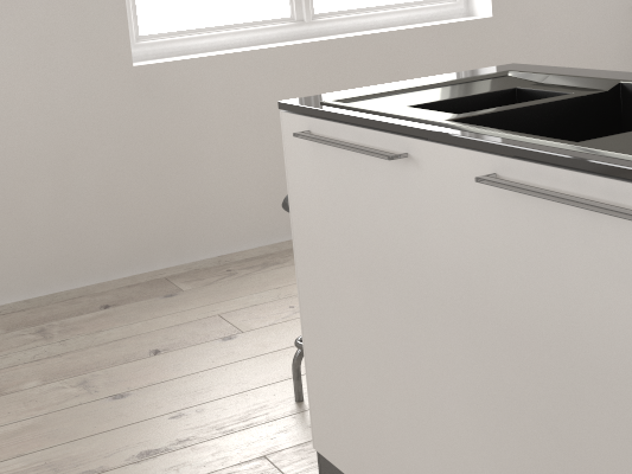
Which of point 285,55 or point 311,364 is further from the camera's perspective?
point 285,55

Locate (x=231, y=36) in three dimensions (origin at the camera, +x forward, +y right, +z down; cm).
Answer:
(439, -36, -85)

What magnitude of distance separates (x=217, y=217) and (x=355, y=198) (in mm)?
2397

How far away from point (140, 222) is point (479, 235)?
2.71m

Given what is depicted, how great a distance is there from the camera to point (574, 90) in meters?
2.04

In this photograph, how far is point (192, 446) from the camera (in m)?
2.72

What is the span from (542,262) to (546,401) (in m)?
0.21

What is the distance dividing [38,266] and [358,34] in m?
1.66

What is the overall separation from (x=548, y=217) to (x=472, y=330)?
0.31 m

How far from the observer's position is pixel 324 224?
214 cm

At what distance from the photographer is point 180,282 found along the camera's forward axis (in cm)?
405

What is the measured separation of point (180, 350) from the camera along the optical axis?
11.0ft

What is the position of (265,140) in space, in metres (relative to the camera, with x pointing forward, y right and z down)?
(4.38, -0.21, -0.40)

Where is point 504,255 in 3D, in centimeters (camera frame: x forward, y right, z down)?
(161, 28, 3)

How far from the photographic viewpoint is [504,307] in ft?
5.40

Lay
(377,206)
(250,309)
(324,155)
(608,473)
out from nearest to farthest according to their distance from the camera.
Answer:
1. (608,473)
2. (377,206)
3. (324,155)
4. (250,309)

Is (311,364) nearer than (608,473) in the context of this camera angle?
No

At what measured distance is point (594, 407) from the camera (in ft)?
4.94

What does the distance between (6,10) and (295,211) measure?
204cm

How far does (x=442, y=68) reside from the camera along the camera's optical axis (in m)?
4.72

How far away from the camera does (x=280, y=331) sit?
345cm

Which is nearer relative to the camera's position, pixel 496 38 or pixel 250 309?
pixel 250 309

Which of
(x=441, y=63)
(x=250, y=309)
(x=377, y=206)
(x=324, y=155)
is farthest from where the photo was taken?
(x=441, y=63)
